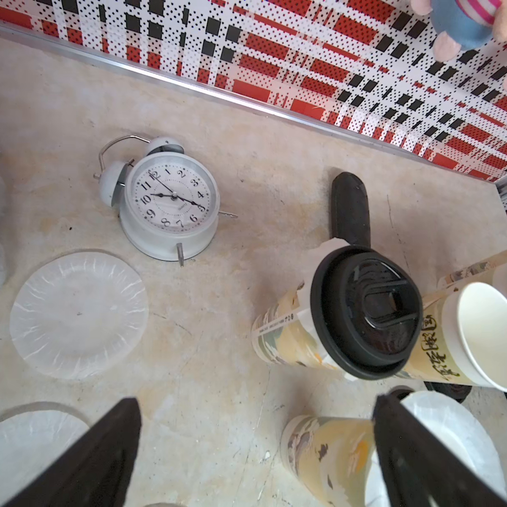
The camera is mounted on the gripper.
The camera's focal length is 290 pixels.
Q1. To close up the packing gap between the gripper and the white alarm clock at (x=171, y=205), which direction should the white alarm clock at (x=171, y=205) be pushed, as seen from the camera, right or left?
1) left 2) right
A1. 2) right

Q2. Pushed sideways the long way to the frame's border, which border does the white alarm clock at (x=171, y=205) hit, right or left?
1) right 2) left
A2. 1) right

